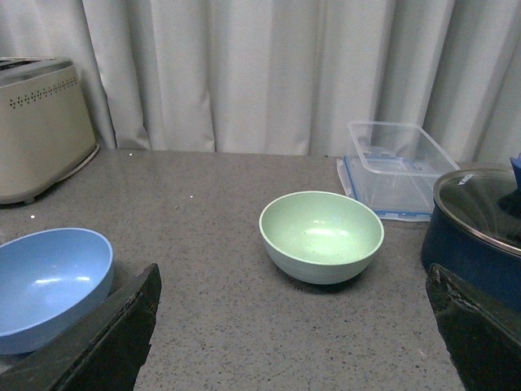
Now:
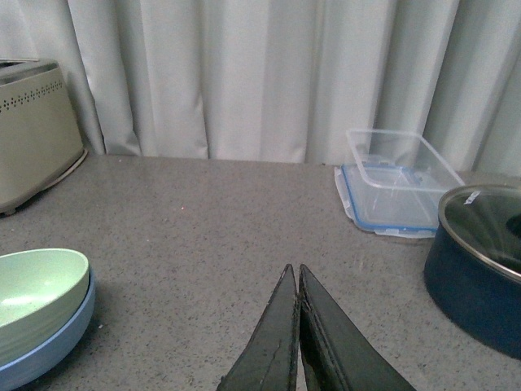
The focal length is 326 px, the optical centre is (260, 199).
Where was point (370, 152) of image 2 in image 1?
[372, 144]
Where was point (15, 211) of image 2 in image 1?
[34, 200]
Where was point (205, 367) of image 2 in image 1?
[216, 334]
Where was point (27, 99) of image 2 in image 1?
[45, 94]
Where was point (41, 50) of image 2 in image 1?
[56, 49]
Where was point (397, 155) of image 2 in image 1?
[398, 146]
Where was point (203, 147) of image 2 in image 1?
[210, 141]
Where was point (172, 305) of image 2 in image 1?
[183, 282]
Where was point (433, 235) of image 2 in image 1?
[430, 218]
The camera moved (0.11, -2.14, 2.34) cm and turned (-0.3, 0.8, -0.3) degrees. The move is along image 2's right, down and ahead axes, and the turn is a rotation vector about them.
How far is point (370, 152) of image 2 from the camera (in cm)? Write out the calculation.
Same point in image 1: (372, 144)
Lens distortion: small
With the camera's turn undone = (372, 144) rotated by (0.3, -0.8, 0.3) degrees = (367, 143)
Disparity in y = 143 - 152 = -9 px, too small to triangulate
Depth ≈ 62.6 cm
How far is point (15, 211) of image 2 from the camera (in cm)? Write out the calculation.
Same point in image 1: (34, 200)
Lens distortion: small
With the camera's turn undone = (34, 200) rotated by (0.3, -0.8, 0.3) degrees = (27, 197)
Disparity in y = 197 - 211 = -14 px
Pixels from centre = 197 - 199 = -2 px
Depth = (focal length × move down - pixels from centre × move ahead) / disparity = (326 × (-2.14) - (-2) × 2.34) / (-14) = (-697.64 - (-4.68)) / (-14) = -692.96 / (-14) = 49.5 cm
